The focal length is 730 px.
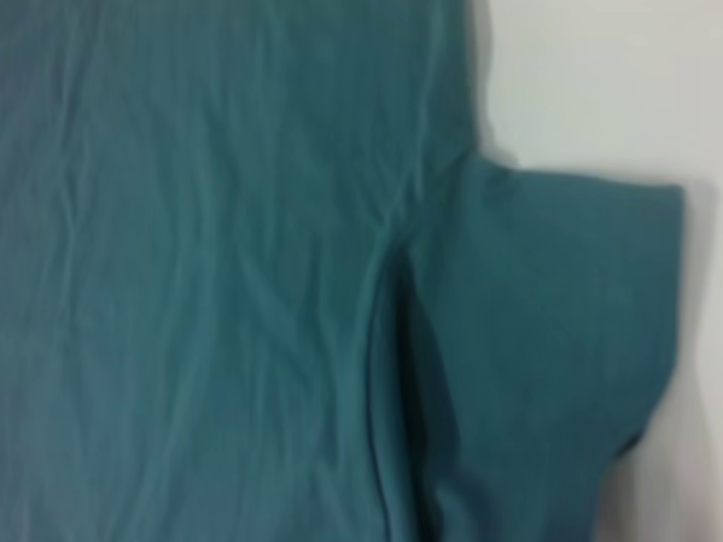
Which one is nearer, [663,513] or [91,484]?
[663,513]

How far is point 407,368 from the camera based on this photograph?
263 millimetres

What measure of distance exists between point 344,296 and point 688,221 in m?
0.12

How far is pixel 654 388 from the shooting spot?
218 mm

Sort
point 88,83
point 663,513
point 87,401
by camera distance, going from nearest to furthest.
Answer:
point 663,513, point 87,401, point 88,83

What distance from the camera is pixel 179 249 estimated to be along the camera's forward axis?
1.139 ft

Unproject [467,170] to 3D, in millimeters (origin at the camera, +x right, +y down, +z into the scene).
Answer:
(38, -36, 264)

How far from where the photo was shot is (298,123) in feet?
1.05

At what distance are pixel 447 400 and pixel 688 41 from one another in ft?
0.46

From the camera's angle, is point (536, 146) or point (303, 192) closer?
point (536, 146)

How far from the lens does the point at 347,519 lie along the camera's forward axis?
26.2 cm

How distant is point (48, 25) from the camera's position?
465mm

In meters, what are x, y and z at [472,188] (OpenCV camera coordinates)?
(0.040, -0.029, 0.261)

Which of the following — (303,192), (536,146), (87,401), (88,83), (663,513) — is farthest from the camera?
(88,83)

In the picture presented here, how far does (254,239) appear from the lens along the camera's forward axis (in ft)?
1.05

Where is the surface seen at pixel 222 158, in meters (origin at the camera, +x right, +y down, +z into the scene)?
(-0.065, -0.052, 0.343)

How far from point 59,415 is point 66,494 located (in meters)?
0.04

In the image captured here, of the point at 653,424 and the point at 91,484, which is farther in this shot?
the point at 91,484

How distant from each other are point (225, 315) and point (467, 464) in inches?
5.13

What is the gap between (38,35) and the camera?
0.47 metres

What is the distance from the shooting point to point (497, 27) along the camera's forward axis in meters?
0.27

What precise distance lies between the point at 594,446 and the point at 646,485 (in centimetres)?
1.8

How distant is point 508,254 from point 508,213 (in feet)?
0.05
